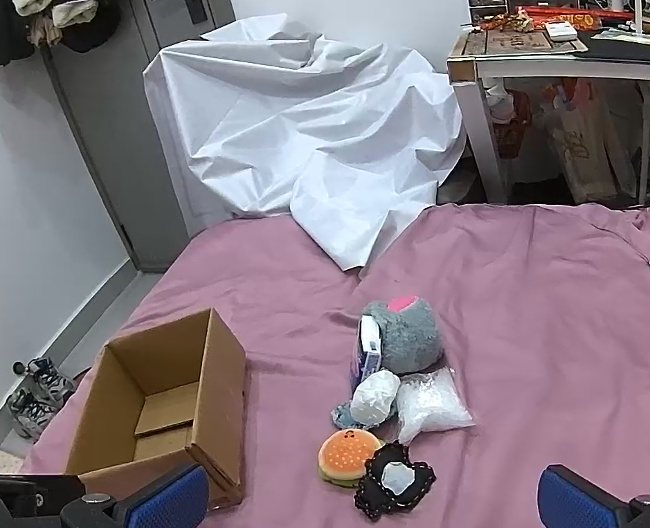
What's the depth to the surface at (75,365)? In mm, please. The camera is 1562 mm from the surface at (75,365).
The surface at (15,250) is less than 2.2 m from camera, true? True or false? True
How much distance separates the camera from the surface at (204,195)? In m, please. 1.112 m, roughly.
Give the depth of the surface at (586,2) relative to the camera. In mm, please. That's 815 mm.
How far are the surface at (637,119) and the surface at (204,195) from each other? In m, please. It's about 0.937 m.
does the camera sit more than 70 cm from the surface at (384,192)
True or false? True
